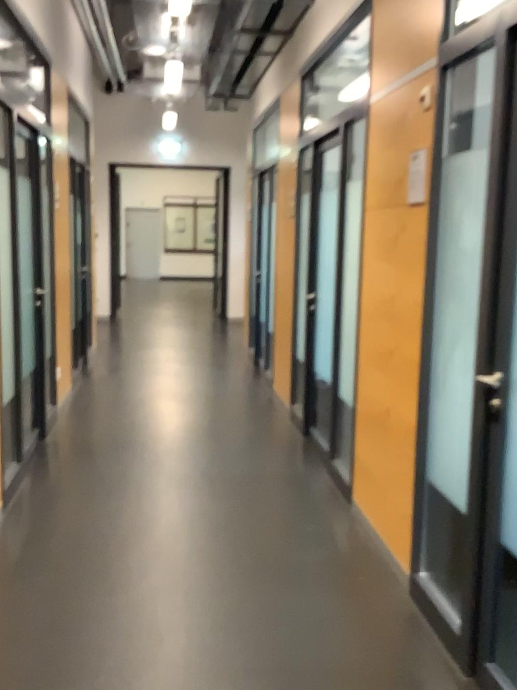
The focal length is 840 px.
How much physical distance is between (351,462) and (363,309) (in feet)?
2.93

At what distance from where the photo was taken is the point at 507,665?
296cm

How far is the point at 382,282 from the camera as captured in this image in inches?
145

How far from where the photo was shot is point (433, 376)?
317cm

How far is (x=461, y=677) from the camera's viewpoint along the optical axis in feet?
9.15

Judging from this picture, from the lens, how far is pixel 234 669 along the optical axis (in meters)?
2.80

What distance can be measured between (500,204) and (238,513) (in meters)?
2.41

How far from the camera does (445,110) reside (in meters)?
3.22

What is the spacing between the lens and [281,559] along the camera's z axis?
3772 mm

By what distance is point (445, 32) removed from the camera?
319 centimetres

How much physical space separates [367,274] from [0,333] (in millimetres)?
1766

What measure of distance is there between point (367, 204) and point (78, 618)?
82.6 inches

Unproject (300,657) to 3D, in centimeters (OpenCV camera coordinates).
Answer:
(15, 108, 290)

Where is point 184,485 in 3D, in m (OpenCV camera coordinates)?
(-0.43, 0.80, 4.79)

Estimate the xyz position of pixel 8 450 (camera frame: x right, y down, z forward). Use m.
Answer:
(-1.32, 0.56, 4.42)

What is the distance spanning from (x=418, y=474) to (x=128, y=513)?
1679 mm

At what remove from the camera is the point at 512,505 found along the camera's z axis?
2549mm
